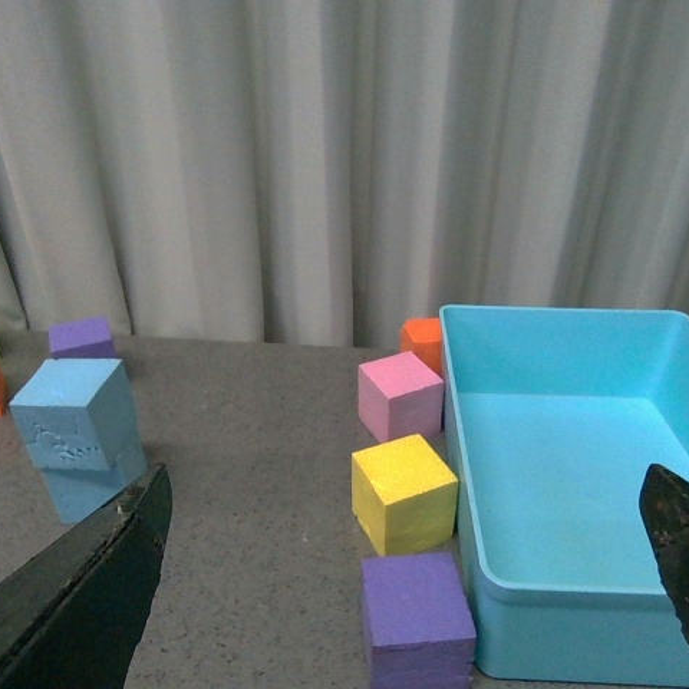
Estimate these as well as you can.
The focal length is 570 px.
the blue block at x=75, y=415 width, estimated: 8.9 centimeters
line length the blue block at x=75, y=415 to the purple cube at x=419, y=627: 26.4 centimeters
